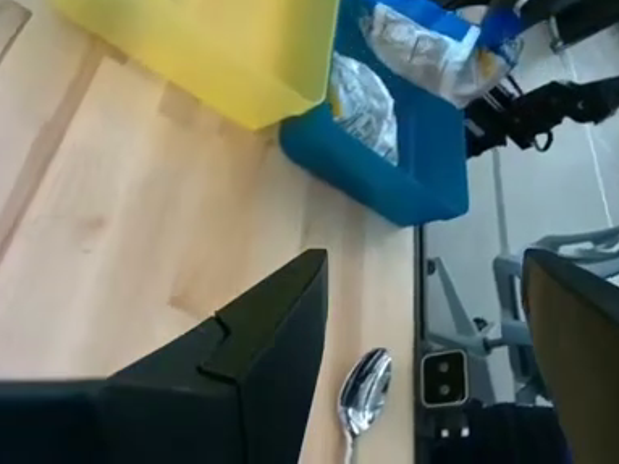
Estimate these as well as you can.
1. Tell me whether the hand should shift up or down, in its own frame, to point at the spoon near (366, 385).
For pointing at the spoon near (366, 385), the required vertical shift in the gripper frame is down.
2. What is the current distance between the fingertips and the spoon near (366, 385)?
From the fingertips, the distance to the spoon near (366, 385) comes to 30.2 cm.
